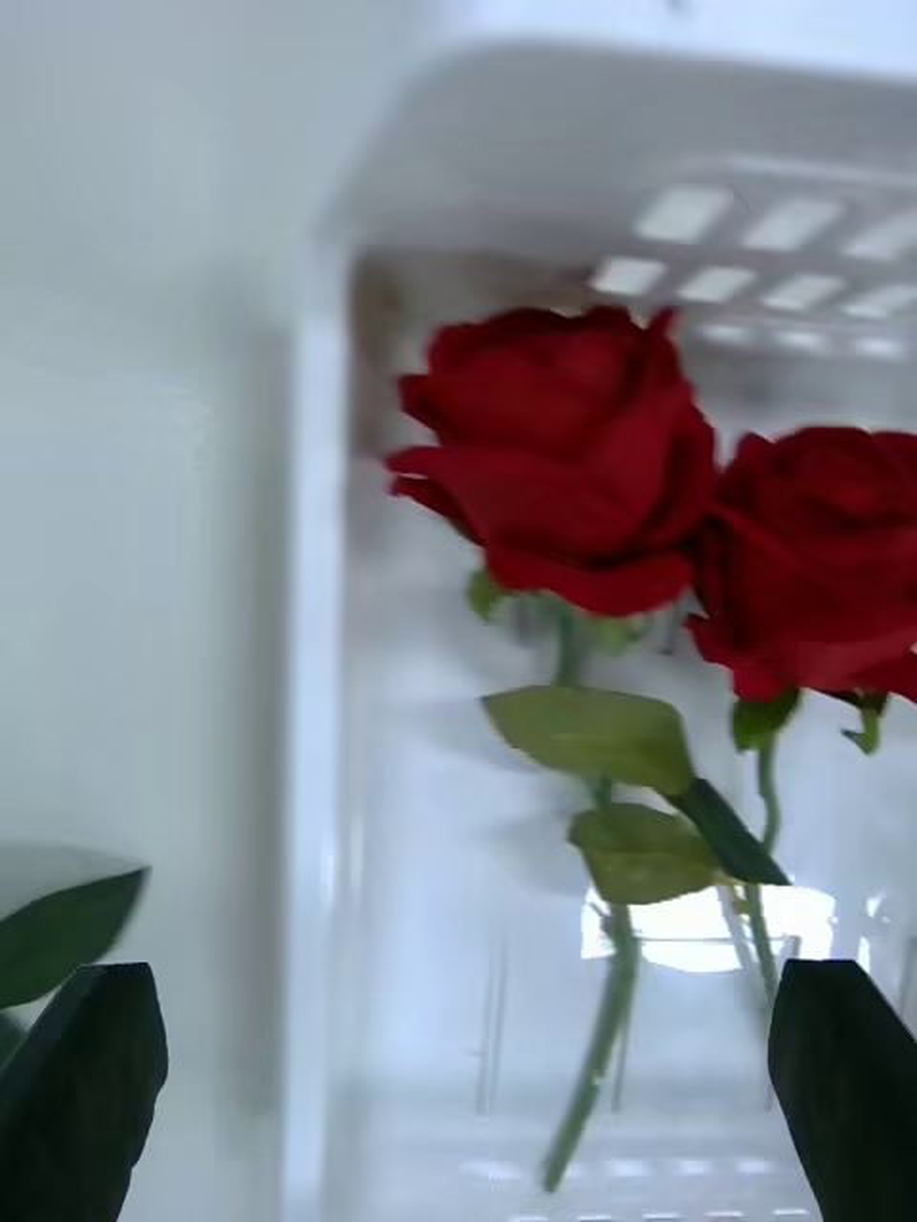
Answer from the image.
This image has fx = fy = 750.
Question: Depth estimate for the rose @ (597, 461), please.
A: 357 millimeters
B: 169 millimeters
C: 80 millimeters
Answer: B

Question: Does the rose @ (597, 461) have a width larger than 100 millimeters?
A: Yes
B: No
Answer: B

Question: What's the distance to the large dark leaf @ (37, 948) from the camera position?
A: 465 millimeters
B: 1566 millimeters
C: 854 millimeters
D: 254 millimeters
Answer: D

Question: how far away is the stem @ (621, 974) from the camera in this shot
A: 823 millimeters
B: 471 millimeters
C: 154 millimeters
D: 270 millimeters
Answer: D

